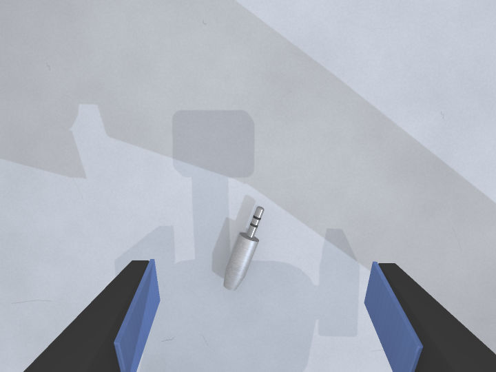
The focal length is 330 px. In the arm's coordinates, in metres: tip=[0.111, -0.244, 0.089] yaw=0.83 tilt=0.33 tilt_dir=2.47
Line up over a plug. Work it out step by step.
Plug: pixel (242, 253)
Where the gripper would land: (261, 240)
Gap right in the picture ≈ -0.008 m
Gap up in the picture ≈ -0.003 m
Picture right, in the arm's axes = (cos(yaw), sin(yaw)) = (cos(0.83), sin(0.83)) = (0.675, 0.738)
Picture up, in the arm's axes = (-sin(yaw), cos(yaw)) = (-0.738, 0.675)
Move = gap right · picture right + gap up · picture up = -0.008 · (0.675, 0.738) + (-0.003) · (-0.738, 0.675) = (-0.003, -0.008) m
Target = tip + move = (0.111, -0.244) + (-0.003, -0.008) = (0.108, -0.252) m
Length of the move = √((-0.003)² + (-0.008)²) = 0.009 m
Already lined up (within 0.02 m)? 0.009 < 0.02, so yes
